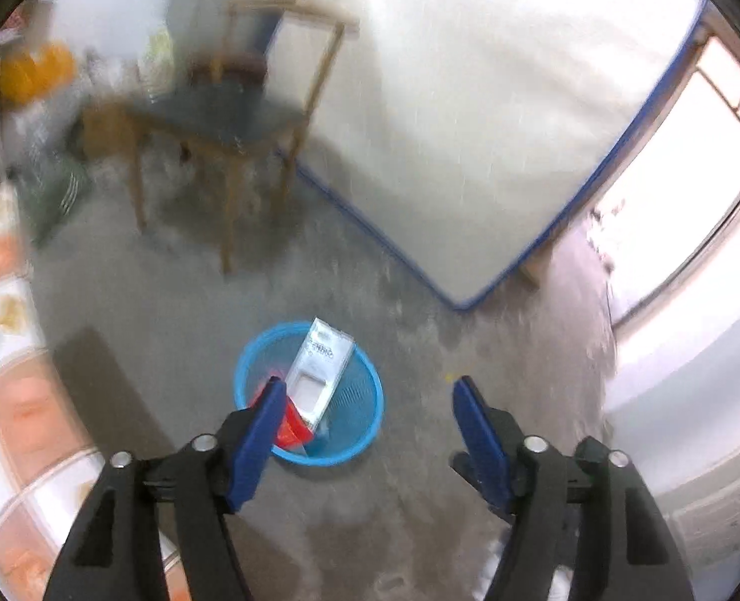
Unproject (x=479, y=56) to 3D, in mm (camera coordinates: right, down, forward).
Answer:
(332, -742, 668)

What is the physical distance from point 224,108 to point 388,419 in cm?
88.0

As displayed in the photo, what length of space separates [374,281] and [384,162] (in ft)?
1.39

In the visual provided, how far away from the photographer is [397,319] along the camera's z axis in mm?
962

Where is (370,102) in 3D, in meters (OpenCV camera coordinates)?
(0.002, -0.701, 0.926)

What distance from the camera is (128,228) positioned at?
727mm

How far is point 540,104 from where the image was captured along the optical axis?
0.65m

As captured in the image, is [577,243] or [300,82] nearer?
[300,82]

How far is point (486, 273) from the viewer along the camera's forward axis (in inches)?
38.60

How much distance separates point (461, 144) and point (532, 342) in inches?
34.91

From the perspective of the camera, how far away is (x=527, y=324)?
1.29m

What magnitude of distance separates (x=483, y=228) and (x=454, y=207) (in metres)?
0.12

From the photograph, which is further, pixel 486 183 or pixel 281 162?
pixel 281 162

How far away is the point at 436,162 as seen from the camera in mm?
907

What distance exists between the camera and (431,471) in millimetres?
698

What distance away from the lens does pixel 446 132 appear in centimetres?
84.4

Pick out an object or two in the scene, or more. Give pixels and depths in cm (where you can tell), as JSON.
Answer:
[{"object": "red wrapper", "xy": [293, 424]}, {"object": "patterned cloth", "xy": [6, 372]}, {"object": "white carton", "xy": [318, 372], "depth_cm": 49.9}, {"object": "blue mesh trash basket", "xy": [366, 372]}, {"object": "wooden chair", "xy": [226, 122], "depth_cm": 53.6}]

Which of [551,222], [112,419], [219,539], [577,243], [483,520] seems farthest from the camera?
[577,243]
